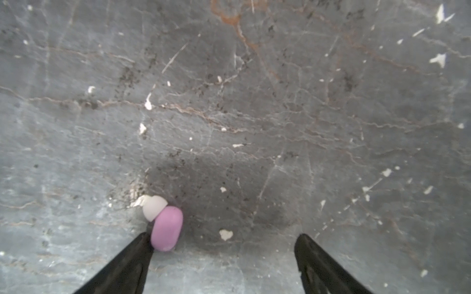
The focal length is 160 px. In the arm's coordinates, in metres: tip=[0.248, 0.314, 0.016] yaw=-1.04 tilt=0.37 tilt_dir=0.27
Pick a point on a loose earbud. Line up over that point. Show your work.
Loose earbud: pixel (167, 228)
Going straight down, the gripper lands at: (222, 233)
Gap right in the image ≈ -0.029 m
Gap up in the image ≈ 0.014 m
Image right, in the arm's axes = (cos(yaw), sin(yaw)) = (cos(-1.04), sin(-1.04)) = (0.506, -0.862)
Image up, in the arm's axes = (-sin(yaw), cos(yaw)) = (0.862, 0.506)
Move = gap right × image right + gap up × image up = -0.029 × (0.506, -0.862) + 0.014 × (0.862, 0.506) = (-0.003, 0.032) m
Target = tip + move = (0.248, 0.314) + (-0.003, 0.032) = (0.245, 0.346) m
Distance to move = √((-0.003)² + 0.032²) = 0.032 m
Lined up before moving (within 0.02 m)? 0.032 ≥ 0.02, so no
